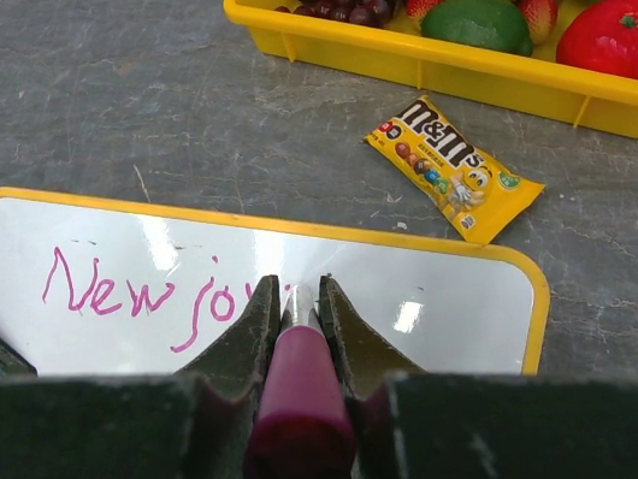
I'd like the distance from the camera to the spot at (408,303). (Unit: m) 0.204 m
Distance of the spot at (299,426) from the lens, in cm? 6.8 cm
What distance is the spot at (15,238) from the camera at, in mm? 261 mm
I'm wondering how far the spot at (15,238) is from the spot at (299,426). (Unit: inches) 10.2 in
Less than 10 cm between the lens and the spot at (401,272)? nope
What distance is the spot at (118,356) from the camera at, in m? 0.254 m
